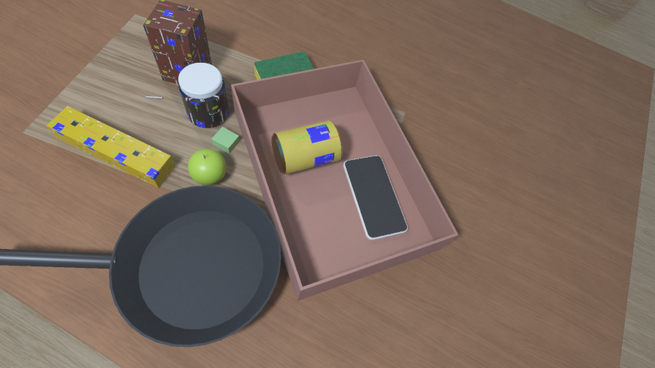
range to the block seen at column 225, row 140: 68.7 centimeters.
measured depth of the box seen at column 112, row 146: 63.2 centimeters.
camera-to-surface at column 301, row 117 distance: 75.2 centimeters.
the phone seen at column 375, row 198 distance from lens: 68.0 centimeters.
the phone seen at column 375, row 198–the box seen at column 112, row 146 distance: 45.2 centimeters.
